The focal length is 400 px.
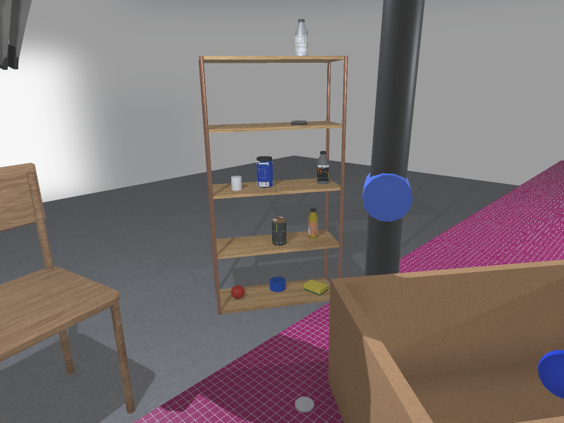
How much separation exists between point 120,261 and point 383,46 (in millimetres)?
2575

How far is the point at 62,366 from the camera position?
1658mm

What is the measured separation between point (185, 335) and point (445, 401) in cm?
162.6

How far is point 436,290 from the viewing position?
403mm

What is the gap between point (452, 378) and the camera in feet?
1.396

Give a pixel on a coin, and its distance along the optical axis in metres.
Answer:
(304,404), 0.395 metres

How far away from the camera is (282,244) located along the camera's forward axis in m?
2.042

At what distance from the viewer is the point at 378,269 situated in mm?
521

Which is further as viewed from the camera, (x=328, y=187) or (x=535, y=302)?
(x=328, y=187)

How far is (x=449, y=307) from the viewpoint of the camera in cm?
41.1

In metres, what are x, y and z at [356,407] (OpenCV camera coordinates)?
(0.061, 0.162, 0.332)

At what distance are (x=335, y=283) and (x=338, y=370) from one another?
84 mm

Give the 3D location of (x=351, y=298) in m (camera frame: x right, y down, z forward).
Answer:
(0.062, 0.077, 0.357)

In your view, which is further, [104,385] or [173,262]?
[173,262]

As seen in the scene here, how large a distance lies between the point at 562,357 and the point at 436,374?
12.7 cm

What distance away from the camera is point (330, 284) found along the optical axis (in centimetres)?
39.3

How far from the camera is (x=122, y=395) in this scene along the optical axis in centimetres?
149.5

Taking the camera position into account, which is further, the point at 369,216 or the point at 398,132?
the point at 369,216
